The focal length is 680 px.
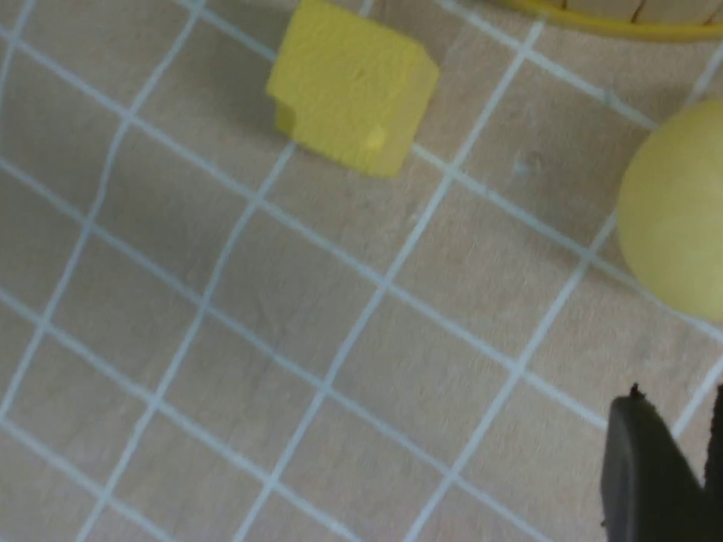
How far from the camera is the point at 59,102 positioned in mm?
237

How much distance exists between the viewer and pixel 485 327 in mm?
209

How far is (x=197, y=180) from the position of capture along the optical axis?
225mm

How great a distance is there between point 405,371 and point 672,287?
0.085m

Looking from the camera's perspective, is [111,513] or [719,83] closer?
[719,83]

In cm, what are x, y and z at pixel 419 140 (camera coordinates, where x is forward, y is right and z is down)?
(20.8, 1.8, -4.0)

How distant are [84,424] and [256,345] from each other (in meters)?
0.073

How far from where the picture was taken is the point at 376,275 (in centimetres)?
21.3

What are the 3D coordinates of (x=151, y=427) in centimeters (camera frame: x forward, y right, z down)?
(24.1, -7.2, 5.4)

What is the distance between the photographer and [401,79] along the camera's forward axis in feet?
0.557

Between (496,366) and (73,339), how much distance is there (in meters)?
0.147

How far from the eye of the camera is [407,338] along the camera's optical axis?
215 mm

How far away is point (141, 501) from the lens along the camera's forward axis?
9.63 inches

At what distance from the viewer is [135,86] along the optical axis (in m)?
0.229

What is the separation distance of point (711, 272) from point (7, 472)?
0.808 ft

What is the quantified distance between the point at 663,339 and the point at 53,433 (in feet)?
0.687

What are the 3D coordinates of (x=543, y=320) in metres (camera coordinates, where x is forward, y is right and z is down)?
(0.204, 0.055, 0.015)

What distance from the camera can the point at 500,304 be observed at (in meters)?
0.207

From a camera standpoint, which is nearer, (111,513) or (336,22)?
(336,22)

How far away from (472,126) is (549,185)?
29 mm
